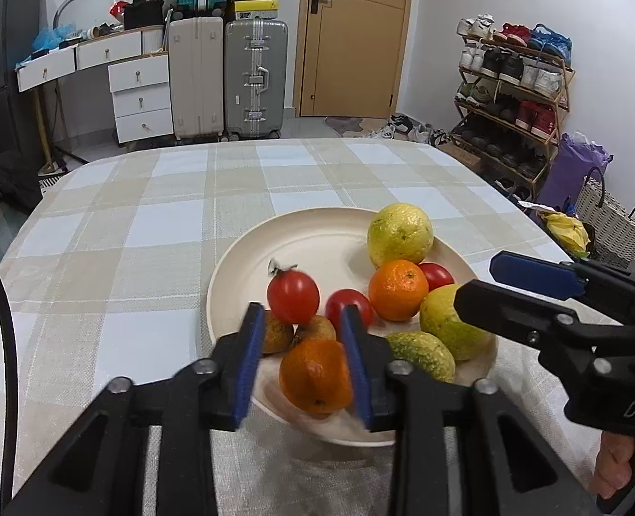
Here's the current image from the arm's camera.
Distance of the cream plate at pixel x=235, y=280 from the lens (meters)? Round it. Use a full sentence. The distance between the lens and the cream plate at pixel x=235, y=280 is 0.24 metres.
farther from camera: the shoe rack at pixel x=513, y=97 or the orange at pixel x=316, y=377? Use a full sentence. Of the shoe rack at pixel x=513, y=97 and the orange at pixel x=316, y=377, the one sitting further away is the shoe rack.
distance the shoe rack at pixel x=513, y=97 and the table at pixel x=122, y=233
(Unit: meters) Round it. Use a full sentence. In the real scene, the shoe rack at pixel x=513, y=97 and the table at pixel x=122, y=233 are separated by 2.13 metres, point to point.
please estimate depth for the table at pixel x=122, y=233
(Unit: meters) Round it. Use a full sentence. Looking through the camera, the table at pixel x=122, y=233 is about 0.28 metres away.
depth from camera for point x=392, y=226
(Unit: meters) Round it. Use a full sentence. The picture puts point x=392, y=226 at a depth of 0.25 metres.
what depth is point x=531, y=127 at
(Unit: meters) Round it. Use a full sentence. Point x=531, y=127 lies at roughly 1.26 metres from the camera.
From this vantage point, how far off is point x=197, y=110 (meters)? Round it. Use a full sentence. In this image, the depth of point x=197, y=110 is roughly 1.66 metres.
